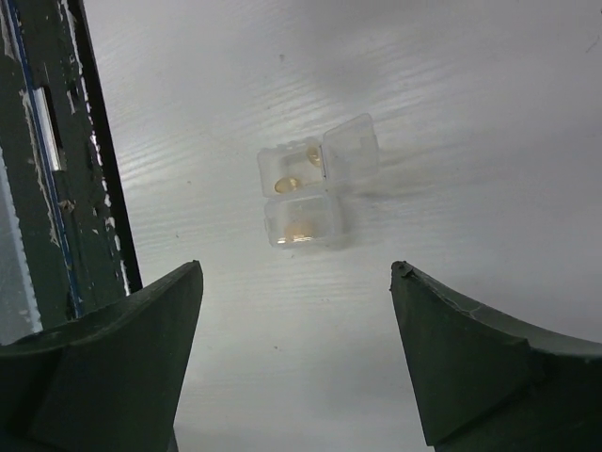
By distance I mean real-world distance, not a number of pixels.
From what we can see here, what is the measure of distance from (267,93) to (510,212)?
15.1 cm

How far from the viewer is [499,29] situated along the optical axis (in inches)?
6.88

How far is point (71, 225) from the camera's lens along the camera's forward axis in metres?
0.30

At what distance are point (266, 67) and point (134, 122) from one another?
0.11 m

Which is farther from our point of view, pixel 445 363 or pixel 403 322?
pixel 403 322

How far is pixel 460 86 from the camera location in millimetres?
184

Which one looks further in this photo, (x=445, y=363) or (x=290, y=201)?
(x=290, y=201)

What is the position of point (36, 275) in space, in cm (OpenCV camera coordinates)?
(-23.5, 4.3, 32.2)

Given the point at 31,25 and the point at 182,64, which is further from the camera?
the point at 31,25

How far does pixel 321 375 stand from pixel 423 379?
132 millimetres

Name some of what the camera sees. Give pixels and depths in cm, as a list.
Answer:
- box (299, 218): 22.5 cm

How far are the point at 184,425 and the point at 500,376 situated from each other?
276 mm

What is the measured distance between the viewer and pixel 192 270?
135 millimetres

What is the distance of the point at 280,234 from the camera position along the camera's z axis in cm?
23.1

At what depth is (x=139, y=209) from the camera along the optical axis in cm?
27.5

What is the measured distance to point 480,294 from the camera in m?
0.19

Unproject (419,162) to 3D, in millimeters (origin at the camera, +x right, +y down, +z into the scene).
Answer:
(63, -34, 195)

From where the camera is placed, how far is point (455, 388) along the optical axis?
89 mm
